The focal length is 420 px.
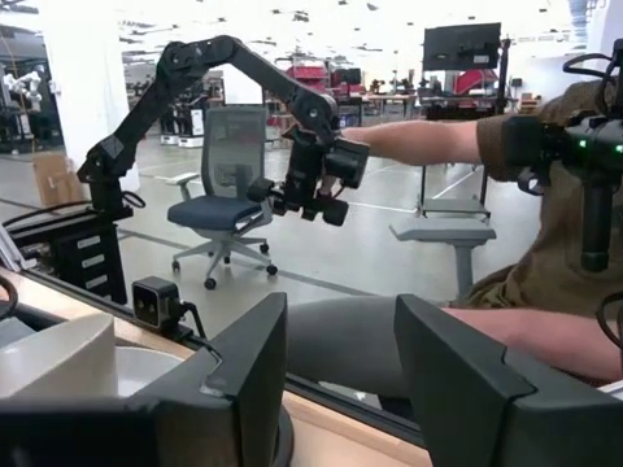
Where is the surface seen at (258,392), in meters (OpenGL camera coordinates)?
(-0.009, -0.026, -0.069)

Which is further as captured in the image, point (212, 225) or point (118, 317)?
point (212, 225)

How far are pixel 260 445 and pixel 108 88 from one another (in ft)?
13.12

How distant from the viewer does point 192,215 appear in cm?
223.3

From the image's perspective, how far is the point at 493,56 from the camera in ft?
8.24

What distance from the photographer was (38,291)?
555mm

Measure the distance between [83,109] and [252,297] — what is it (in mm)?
2490

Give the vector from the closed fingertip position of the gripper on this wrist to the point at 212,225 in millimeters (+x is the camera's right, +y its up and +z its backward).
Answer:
(-528, 64, -2079)

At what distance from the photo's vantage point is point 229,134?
238.4cm

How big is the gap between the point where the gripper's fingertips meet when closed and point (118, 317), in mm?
456

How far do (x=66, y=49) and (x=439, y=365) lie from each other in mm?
4146

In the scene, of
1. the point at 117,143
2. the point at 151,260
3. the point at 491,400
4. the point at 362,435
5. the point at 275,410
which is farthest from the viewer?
the point at 151,260

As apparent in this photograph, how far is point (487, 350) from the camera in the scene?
0.07 meters

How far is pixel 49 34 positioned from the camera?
3.33m

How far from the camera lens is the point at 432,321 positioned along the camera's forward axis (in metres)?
0.09

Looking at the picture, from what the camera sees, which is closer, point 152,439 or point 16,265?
point 152,439

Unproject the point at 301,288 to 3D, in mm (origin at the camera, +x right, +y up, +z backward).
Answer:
(-54, -300, -2283)

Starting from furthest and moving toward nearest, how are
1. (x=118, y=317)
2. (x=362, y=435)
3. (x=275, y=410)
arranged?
(x=118, y=317) > (x=362, y=435) > (x=275, y=410)

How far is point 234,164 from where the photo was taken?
94.97 inches

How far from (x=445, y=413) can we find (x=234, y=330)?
0.138 feet

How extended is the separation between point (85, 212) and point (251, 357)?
893 millimetres

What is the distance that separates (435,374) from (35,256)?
0.82 metres

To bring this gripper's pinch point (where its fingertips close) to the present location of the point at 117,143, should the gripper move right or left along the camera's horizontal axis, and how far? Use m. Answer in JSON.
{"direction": "left", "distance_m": 0.377}

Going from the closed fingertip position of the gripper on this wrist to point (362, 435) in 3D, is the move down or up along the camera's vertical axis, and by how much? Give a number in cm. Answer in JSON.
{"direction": "down", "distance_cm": 13.6}

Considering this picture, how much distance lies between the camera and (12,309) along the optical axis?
463 mm

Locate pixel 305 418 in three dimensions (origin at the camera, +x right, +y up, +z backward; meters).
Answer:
(-0.005, -0.150, -0.338)

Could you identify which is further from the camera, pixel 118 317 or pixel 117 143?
pixel 117 143
